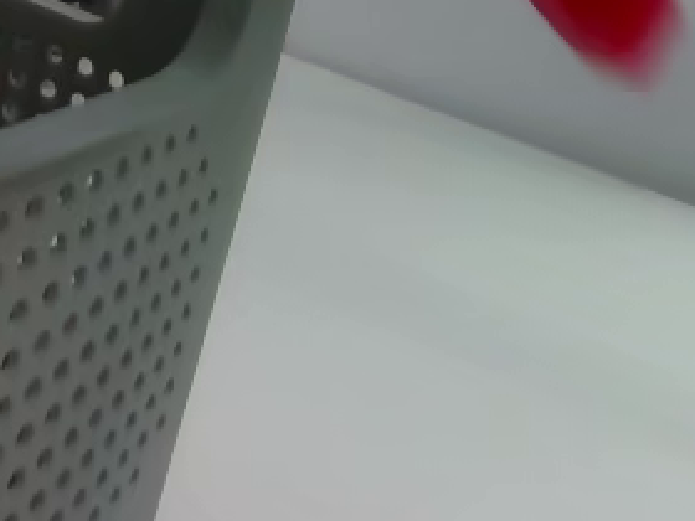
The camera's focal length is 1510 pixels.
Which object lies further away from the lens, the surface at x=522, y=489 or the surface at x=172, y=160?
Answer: The surface at x=522, y=489
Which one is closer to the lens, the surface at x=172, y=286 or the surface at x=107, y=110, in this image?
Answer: The surface at x=107, y=110
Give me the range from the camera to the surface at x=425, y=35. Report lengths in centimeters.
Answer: 90.1 cm
